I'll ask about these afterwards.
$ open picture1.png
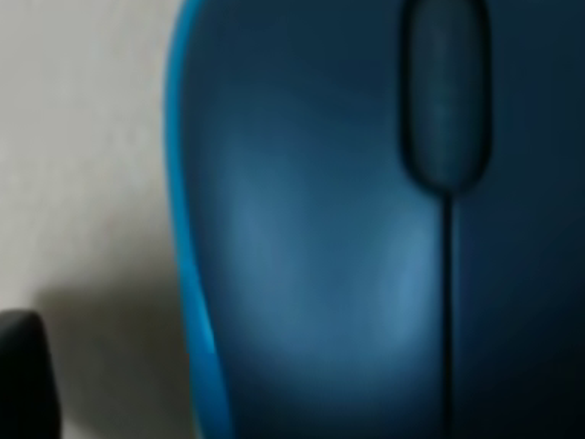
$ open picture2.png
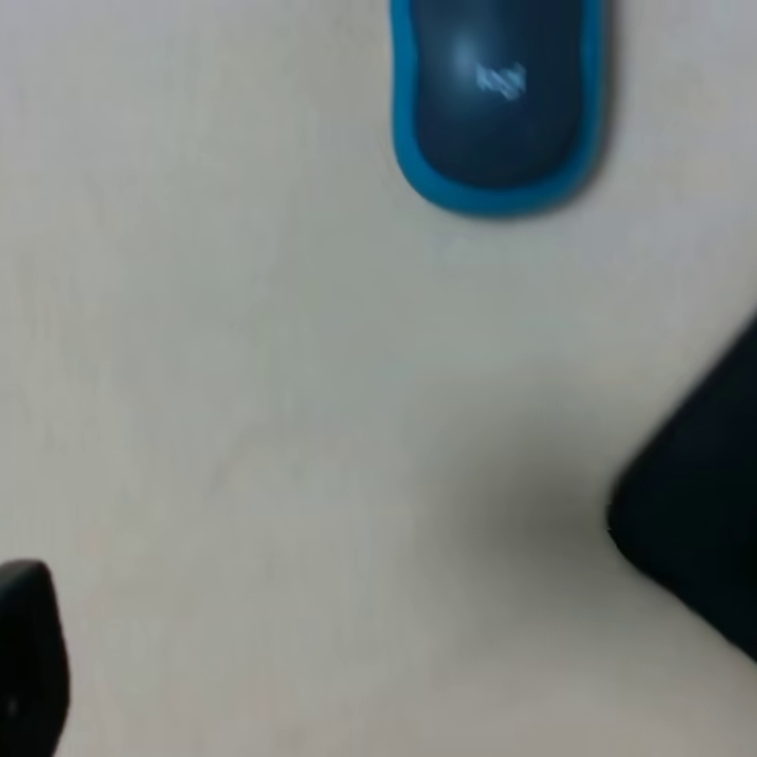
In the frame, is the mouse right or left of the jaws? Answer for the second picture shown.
right
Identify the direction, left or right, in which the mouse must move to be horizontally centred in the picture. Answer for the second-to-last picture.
left
